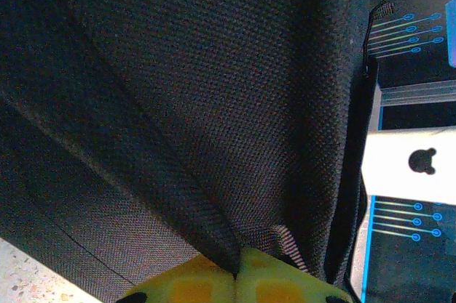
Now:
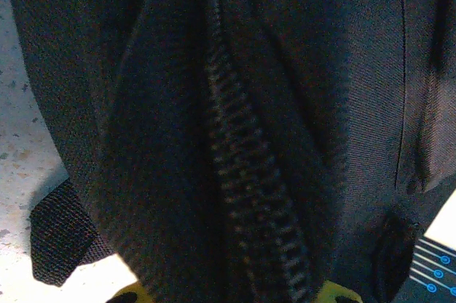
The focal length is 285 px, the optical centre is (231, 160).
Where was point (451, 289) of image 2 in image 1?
[433, 231]
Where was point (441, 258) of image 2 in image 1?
[414, 206]
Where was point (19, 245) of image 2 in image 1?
out of view
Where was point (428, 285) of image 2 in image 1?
[412, 236]
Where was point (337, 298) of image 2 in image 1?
on the gripper
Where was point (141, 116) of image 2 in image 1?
out of view
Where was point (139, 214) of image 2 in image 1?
out of view
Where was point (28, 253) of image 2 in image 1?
out of view
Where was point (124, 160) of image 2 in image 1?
out of view
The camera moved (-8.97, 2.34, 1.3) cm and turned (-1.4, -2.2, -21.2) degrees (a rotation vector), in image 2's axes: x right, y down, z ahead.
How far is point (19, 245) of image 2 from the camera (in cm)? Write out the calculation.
In image 1: out of view, so can't triangulate
Depth by eye ≈ 10.1 cm
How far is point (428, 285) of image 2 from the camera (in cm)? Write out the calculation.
In image 1: (412, 236)
Lens distortion: small
Without the rotation = (412, 236) rotated by (1.4, 2.2, 21.2) degrees = (386, 293)
Shift in x = 386 − 428 = -42 px
Pixels from centre = 386 − 231 = 155 px
Depth = (focal length × move right − pixels from centre × move ahead) ÷ shift = (285 × (-8.97) − 155 × 1.3) ÷ (-42) = (-2556.45 − 201.5) ÷ (-42) = -2757.95 ÷ (-42) = 65.7 cm
